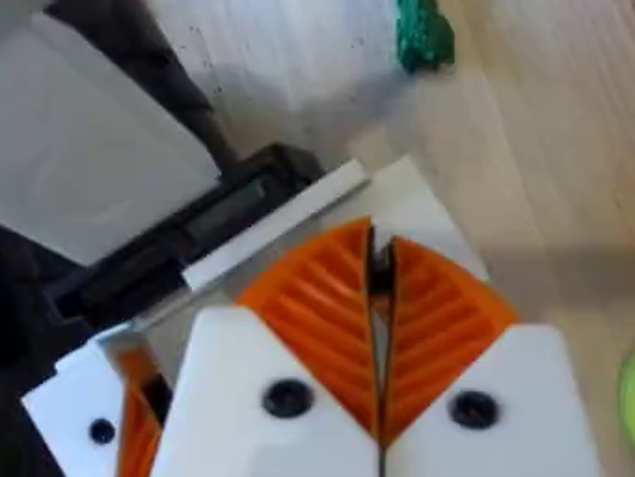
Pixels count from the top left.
Euclidean distance the spot at pixel (146, 382) to the spot at pixel (591, 79) (mm): 295
Euclidean distance the spot at pixel (13, 222) to the spot at pixel (198, 196) (mm): 55
Euclidean distance the spot at pixel (187, 0) to the spot at pixel (12, 176) (mm): 277
camera-to-spot at pixel (198, 196) distance (mm): 229
distance to the spot at pixel (591, 79) minus distance to the spot at pixel (13, 222) (mm): 184
camera depth of the spot at pixel (12, 176) (mm): 191
the spot at pixel (187, 0) camera range (mm): 435
